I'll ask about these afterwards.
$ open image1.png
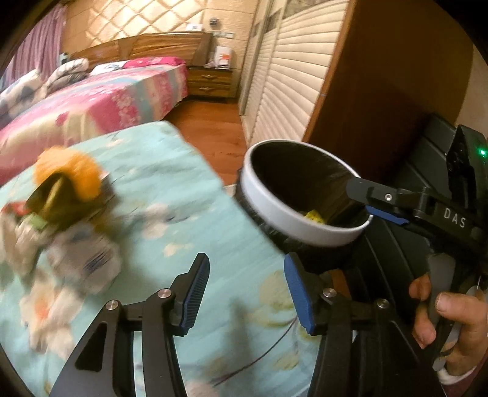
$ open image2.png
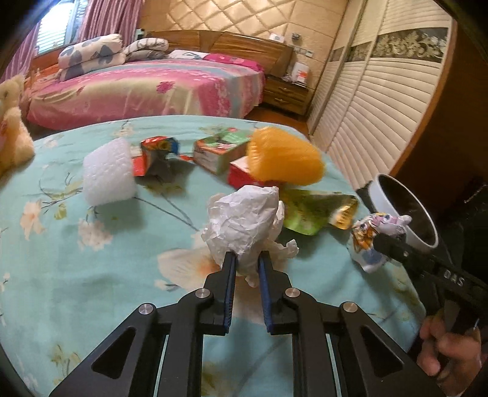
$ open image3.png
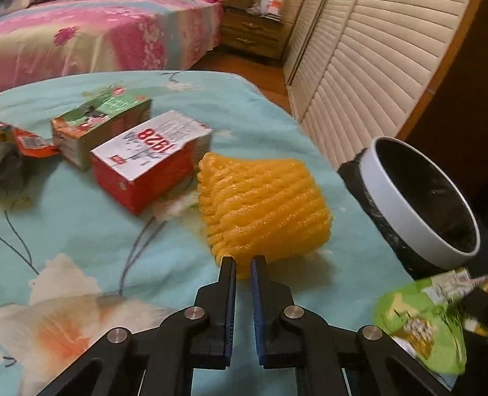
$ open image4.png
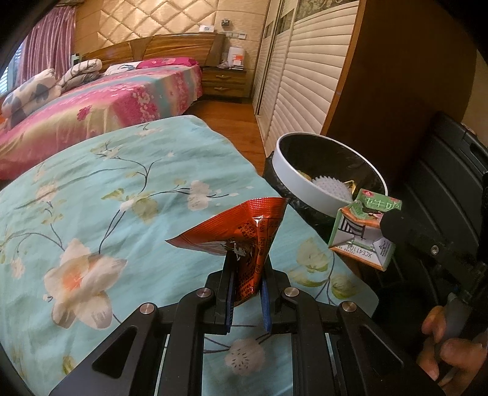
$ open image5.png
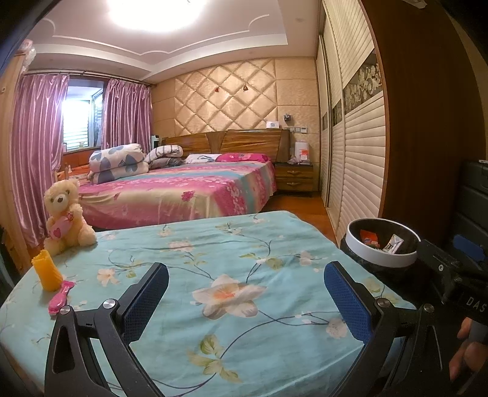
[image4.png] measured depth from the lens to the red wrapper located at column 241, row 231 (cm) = 9.0
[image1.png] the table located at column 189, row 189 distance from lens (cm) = 21.6
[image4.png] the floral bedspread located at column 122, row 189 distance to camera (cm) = 20.5
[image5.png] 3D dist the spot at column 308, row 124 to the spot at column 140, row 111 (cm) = 258.0
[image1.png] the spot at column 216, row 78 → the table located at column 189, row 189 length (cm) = 190.4
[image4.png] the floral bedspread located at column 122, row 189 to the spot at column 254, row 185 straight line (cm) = 17.6
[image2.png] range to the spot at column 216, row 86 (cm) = 59.4
